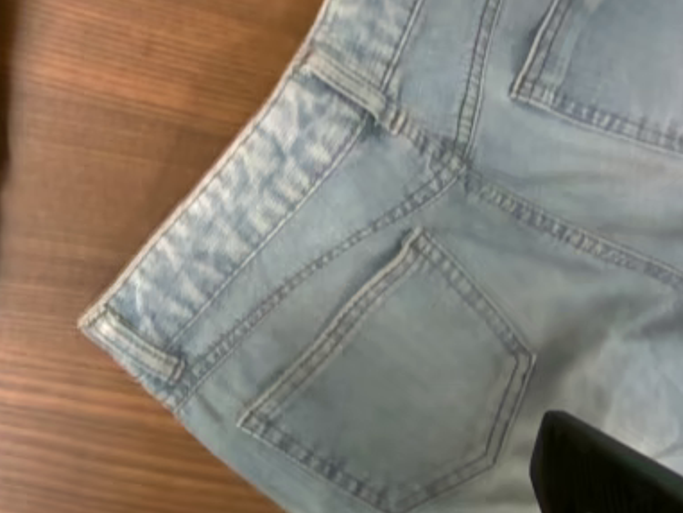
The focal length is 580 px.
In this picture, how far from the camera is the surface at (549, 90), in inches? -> 11.9 inches
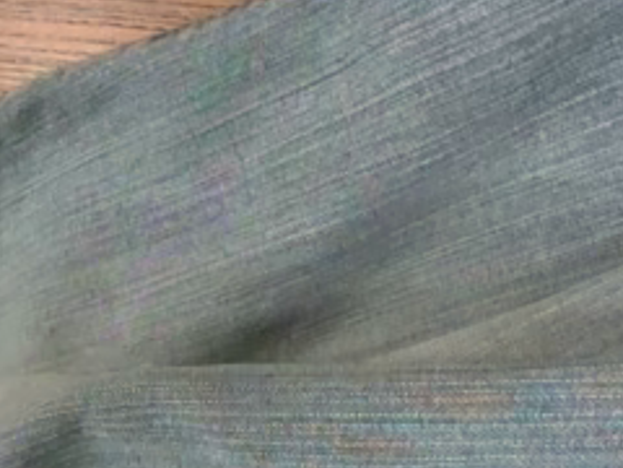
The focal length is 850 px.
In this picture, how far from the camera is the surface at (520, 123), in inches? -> 6.8 inches
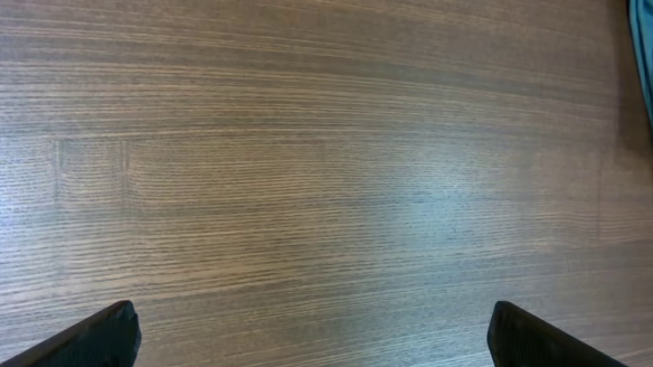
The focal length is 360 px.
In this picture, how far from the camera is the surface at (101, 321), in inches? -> 3.0 inches
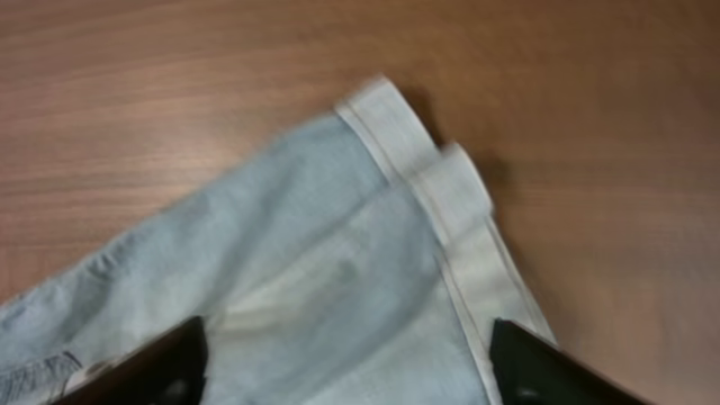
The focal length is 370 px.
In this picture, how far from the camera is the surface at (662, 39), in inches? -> 7.6 inches
